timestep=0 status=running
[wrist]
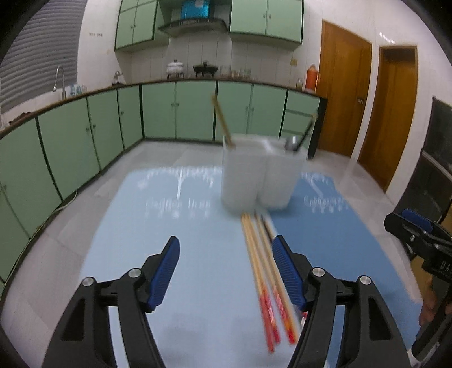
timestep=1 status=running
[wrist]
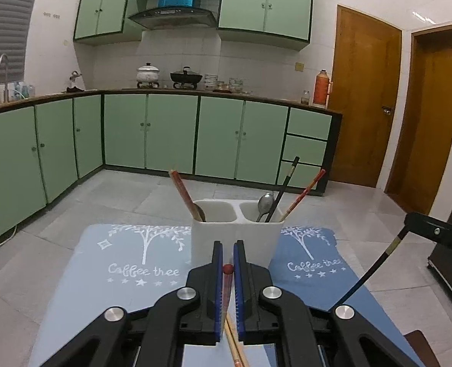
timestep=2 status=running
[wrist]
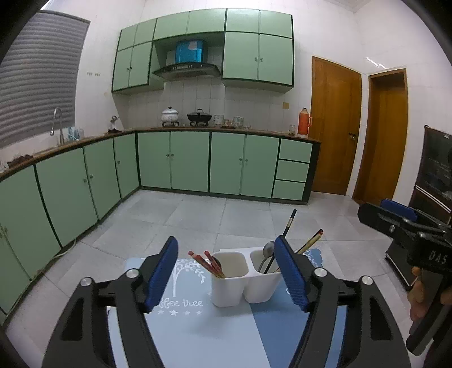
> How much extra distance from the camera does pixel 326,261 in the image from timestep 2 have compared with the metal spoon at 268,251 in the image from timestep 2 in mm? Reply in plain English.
Estimated 754 millimeters.
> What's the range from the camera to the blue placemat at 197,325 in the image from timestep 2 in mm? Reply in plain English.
Its depth is about 280 millimeters.
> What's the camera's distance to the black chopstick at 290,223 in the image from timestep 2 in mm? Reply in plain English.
I'd say 348 millimeters.
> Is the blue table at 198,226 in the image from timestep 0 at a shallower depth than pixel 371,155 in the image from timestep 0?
yes
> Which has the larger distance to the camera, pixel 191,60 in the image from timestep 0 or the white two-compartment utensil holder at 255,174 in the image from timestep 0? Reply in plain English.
Pixel 191,60 in the image from timestep 0 is further away.
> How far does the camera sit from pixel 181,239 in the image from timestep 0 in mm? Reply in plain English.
264 millimeters.
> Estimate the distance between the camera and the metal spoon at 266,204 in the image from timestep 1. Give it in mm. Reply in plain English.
Around 413 millimeters.
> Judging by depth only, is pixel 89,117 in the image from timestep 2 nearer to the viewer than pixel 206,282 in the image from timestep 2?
no
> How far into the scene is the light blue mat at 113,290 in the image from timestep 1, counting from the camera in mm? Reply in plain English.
That's 325 millimeters.
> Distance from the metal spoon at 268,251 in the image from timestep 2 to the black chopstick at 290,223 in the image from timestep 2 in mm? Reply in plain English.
They're about 75 millimeters apart.
